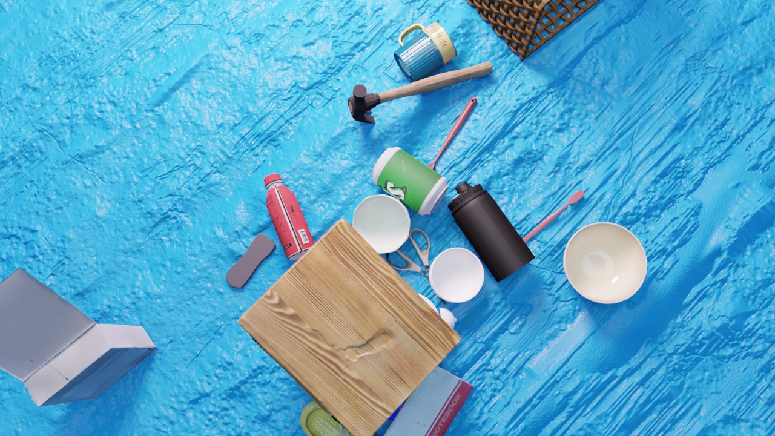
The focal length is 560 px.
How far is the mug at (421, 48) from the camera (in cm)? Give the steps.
Edge pixels: (397, 64), (446, 31)
Real size ≈ 12.1 cm
Apparent size = √((446 - 397)² + (64 - 31)²) = 59 px
Depth = focal length · real size / apparent size = 560 · 12.1 / 59 = 114.8 cm
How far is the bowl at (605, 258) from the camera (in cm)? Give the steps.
Edge pixels: (562, 262), (647, 262)
Real size ≈ 16.1 cm
Apparent size = 647 - 562 = 85 px
Depth = focal length · real size / apparent size = 560 · 16.1 / 85 = 106.1 cm
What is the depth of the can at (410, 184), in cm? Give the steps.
Edge pixels: (378, 159), (440, 201)
Real size ≈ 14.8 cm
Apparent size = √((440 - 378)² + (201 - 159)²) = 75 px
Depth = focal length · real size / apparent size = 560 · 14.8 / 75 = 110.5 cm
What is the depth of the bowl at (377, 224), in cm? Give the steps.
Edge pixels: (361, 200), (404, 243)
Real size ≈ 11.8 cm
Apparent size = √((404 - 361)² + (243 - 200)²) = 61 px
Depth = focal length · real size / apparent size = 560 · 11.8 / 61 = 108.3 cm
